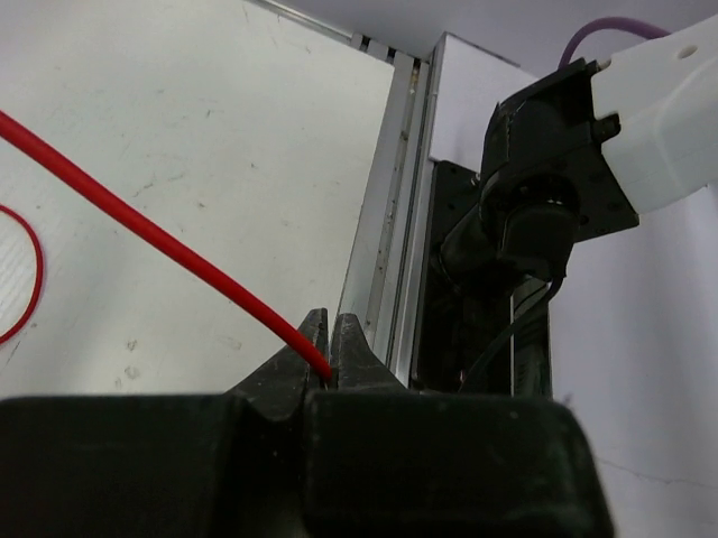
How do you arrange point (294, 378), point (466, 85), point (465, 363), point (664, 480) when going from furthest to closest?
point (466, 85), point (664, 480), point (465, 363), point (294, 378)

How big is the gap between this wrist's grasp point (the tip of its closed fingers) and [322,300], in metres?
0.14

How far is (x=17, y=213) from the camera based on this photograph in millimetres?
248

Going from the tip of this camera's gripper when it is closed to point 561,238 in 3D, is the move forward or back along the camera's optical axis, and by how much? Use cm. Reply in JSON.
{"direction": "forward", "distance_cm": 6.8}

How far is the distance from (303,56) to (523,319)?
0.952 ft

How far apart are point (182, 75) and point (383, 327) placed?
0.24 meters

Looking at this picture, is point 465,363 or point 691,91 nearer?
point 691,91

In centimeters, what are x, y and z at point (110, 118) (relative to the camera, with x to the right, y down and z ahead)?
(-16.3, -10.5, 29.6)

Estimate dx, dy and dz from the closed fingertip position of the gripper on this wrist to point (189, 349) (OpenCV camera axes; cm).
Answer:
(-8.5, 2.6, 9.6)

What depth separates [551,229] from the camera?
0.21m

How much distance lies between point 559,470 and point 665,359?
431mm

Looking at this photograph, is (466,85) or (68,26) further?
(466,85)

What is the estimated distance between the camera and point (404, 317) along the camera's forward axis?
0.30 m

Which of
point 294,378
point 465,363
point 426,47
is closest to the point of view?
point 294,378

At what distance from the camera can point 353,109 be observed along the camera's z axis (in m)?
0.38

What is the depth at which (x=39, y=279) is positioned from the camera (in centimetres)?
23.6

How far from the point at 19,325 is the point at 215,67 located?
237mm

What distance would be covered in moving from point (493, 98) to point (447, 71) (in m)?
0.06

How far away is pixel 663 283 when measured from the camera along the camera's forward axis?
0.41m

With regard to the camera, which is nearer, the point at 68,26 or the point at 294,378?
the point at 294,378

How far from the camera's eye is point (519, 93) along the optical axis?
23.9cm

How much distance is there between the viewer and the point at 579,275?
1.256 ft

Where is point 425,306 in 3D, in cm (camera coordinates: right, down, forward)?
(5.1, 2.3, 29.9)

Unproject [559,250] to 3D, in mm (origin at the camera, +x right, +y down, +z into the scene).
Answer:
(107, -12, 224)

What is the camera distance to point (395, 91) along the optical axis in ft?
1.40

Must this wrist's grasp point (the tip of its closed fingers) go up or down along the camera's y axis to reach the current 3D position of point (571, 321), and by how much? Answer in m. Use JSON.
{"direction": "down", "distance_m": 0.022}

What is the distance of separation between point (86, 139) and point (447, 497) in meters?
0.33
